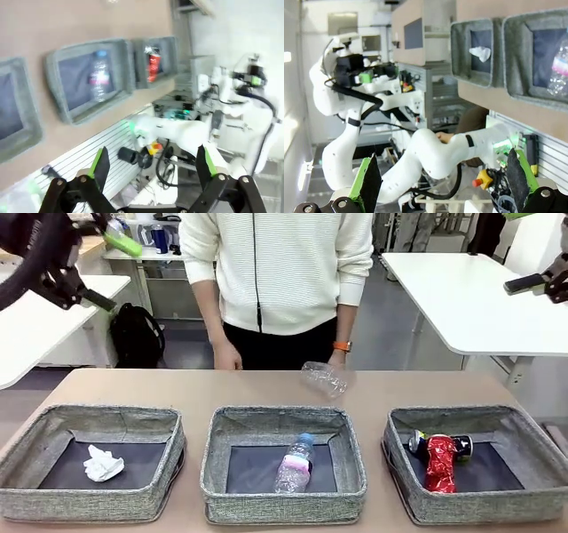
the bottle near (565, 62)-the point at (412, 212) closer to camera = bottle near (565, 62)
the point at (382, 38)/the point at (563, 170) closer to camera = point at (563, 170)
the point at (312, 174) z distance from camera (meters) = 4.55
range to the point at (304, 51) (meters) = 5.50
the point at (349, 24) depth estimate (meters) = 5.77
